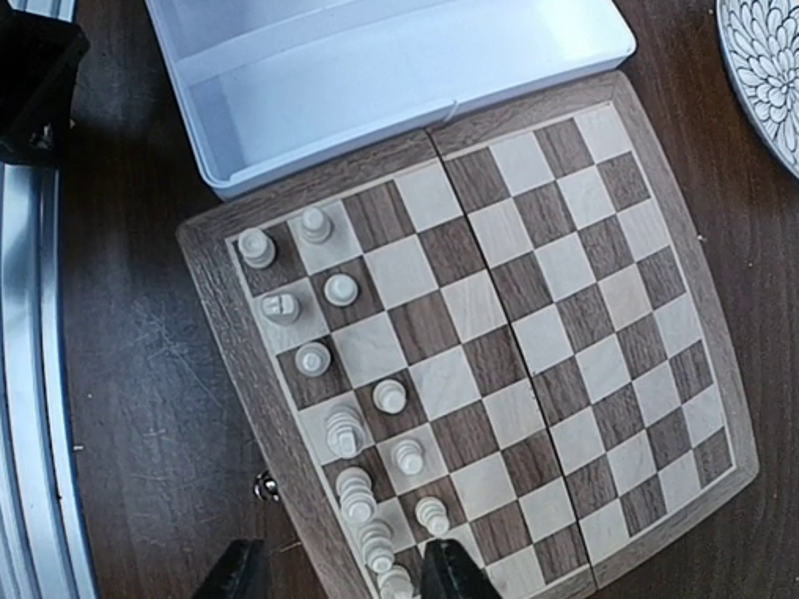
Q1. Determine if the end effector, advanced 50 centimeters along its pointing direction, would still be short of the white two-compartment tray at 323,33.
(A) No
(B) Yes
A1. A

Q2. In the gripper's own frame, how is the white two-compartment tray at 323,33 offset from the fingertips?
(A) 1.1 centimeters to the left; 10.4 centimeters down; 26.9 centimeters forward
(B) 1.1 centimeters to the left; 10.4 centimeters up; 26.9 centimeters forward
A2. B

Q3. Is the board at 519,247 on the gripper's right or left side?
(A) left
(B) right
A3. B

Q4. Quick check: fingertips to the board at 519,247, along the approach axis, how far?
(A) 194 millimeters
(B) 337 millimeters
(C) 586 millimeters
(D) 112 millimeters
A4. A

